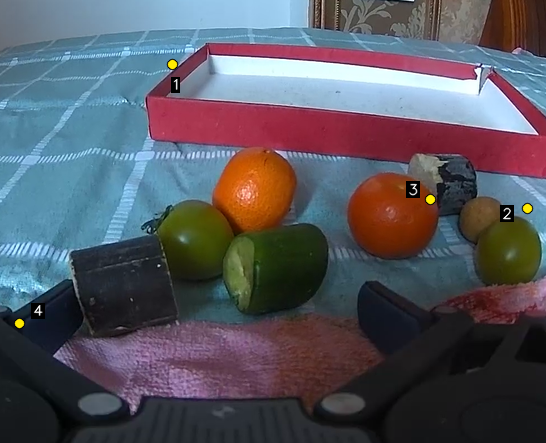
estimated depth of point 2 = 23.3 centimeters
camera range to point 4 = 8.8 centimeters
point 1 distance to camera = 45.6 centimeters
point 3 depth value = 18.1 centimeters
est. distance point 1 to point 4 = 42.8 centimeters
